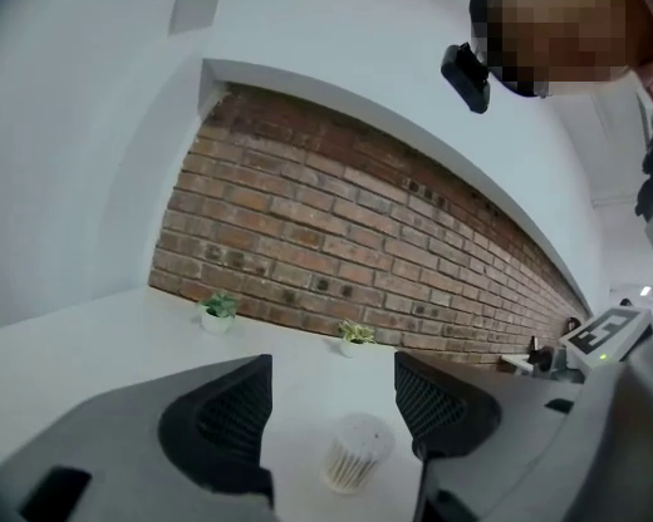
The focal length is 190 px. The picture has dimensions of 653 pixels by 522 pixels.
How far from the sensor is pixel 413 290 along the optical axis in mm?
607

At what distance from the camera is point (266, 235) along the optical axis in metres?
0.503

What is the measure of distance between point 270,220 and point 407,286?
1.571 ft

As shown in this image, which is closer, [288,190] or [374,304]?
[288,190]

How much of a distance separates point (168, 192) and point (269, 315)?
0.457 metres

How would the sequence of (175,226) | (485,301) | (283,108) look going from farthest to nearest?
(485,301)
(283,108)
(175,226)

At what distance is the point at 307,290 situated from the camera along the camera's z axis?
20.81 inches

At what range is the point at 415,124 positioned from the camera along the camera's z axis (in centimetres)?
44.0

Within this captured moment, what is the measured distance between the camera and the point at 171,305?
14.96 inches

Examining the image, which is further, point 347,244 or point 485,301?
point 485,301

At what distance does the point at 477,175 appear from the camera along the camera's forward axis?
52.8 centimetres

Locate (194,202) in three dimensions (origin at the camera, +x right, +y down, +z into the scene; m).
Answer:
(-0.370, -0.163, 0.458)

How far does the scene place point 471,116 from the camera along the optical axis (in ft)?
1.576

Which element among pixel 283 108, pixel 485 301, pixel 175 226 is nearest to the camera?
pixel 175 226

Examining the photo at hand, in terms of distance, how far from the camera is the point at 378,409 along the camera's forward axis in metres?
0.263

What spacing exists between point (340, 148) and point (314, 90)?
0.188 meters

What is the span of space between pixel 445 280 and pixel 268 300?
62.2 cm

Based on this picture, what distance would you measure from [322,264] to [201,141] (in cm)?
52.4

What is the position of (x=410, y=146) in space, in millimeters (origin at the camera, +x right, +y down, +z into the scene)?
(303, -423, 597)

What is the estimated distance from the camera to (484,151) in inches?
19.51

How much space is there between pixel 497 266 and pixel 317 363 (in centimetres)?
93.3

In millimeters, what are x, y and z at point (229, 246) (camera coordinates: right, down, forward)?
(-263, -39, 482)

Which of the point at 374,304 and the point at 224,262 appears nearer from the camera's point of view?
the point at 224,262
